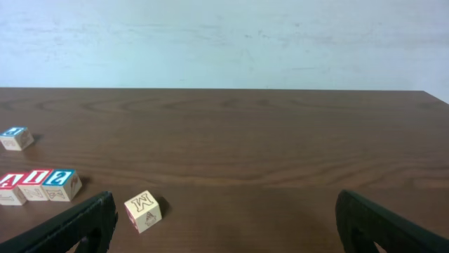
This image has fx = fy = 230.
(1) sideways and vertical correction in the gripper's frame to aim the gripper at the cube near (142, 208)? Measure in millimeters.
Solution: Left by 92mm and down by 123mm
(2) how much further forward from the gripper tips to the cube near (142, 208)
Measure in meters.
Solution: ~0.124m
